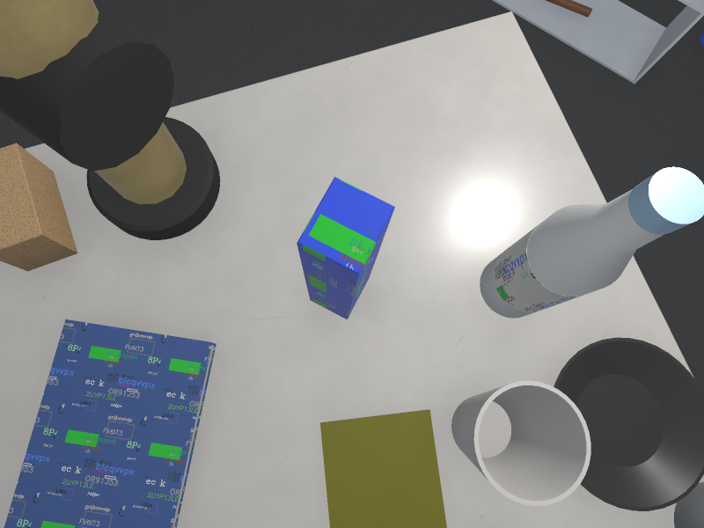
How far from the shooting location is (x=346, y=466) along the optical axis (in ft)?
1.375

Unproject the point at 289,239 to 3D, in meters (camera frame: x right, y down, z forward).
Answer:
(-0.059, -0.023, 0.468)

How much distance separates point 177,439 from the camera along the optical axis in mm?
408

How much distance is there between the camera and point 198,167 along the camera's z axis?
17.50 inches

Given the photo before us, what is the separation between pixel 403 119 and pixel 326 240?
0.276 metres

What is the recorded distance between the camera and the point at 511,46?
530 millimetres

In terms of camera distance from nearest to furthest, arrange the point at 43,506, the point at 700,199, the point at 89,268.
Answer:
the point at 700,199
the point at 43,506
the point at 89,268

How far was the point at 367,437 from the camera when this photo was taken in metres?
0.425

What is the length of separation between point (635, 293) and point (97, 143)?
46.8cm

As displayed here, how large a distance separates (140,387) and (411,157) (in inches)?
12.89

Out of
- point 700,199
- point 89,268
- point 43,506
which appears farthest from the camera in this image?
point 89,268

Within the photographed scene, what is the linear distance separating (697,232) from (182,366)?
1.437m

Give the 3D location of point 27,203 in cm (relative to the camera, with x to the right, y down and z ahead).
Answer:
(-26.5, -4.9, 40.4)

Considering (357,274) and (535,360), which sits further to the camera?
(535,360)

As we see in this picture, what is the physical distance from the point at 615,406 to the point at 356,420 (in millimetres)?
231

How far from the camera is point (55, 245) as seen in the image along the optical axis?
0.426 metres

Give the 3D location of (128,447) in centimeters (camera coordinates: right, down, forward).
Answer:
(-18.3, 15.0, 40.5)

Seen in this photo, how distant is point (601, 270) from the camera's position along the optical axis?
1.003ft

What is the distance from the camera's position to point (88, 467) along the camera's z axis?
1.311 feet

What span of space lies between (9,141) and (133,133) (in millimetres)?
1296

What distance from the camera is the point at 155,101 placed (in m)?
0.317

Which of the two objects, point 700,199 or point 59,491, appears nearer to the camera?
point 700,199

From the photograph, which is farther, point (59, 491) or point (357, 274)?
point (59, 491)
